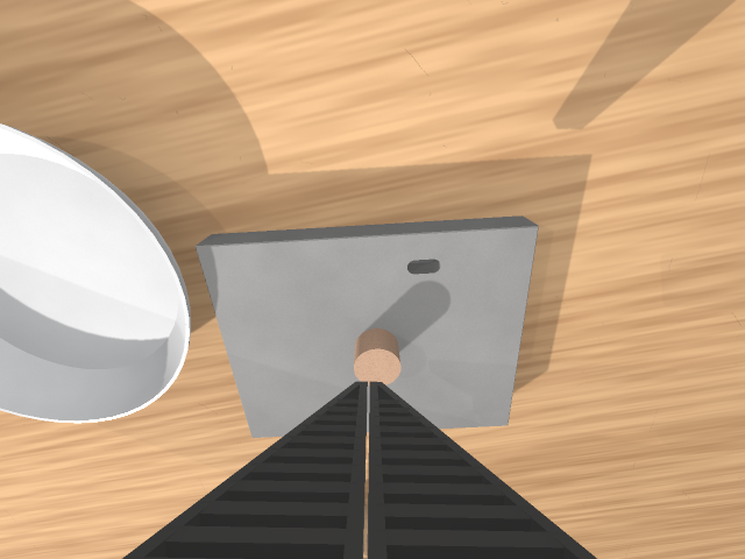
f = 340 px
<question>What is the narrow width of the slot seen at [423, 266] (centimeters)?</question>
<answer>0.7 cm</answer>
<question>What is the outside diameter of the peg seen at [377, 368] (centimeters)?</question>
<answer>2.1 cm</answer>
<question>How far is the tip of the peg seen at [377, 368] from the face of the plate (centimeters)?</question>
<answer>1.6 cm</answer>
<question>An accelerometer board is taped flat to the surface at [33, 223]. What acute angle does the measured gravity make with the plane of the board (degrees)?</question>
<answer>90°</answer>
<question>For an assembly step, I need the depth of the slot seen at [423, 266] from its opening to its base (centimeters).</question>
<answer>1.3 cm</answer>
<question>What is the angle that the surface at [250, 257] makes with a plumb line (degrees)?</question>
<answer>90°</answer>
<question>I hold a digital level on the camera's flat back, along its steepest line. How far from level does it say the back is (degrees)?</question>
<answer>25°</answer>
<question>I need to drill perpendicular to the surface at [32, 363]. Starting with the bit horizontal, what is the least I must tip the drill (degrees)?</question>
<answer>41°</answer>
